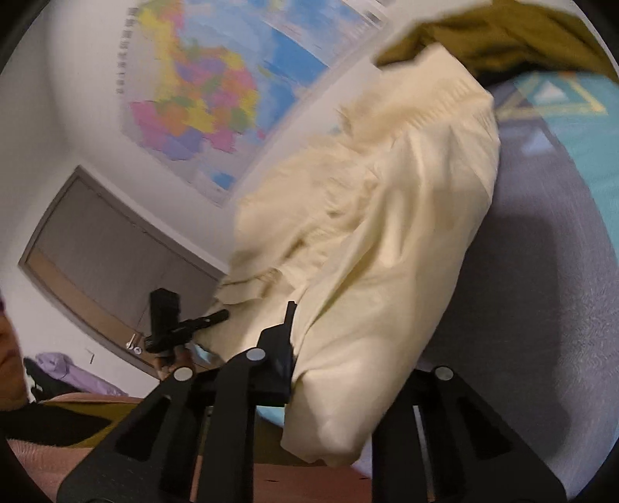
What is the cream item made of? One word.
Fabric
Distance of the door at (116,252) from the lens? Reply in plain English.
The door at (116,252) sits about 110.6 cm away.
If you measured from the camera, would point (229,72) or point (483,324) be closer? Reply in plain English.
Point (483,324).
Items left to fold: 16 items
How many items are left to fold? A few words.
16 items
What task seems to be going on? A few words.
Handling or folding cloth
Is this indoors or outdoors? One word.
Indoors
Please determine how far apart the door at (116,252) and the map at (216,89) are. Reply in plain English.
Around 124.1 cm.
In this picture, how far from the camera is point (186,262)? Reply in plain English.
Roughly 140.0 cm from the viewpoint.
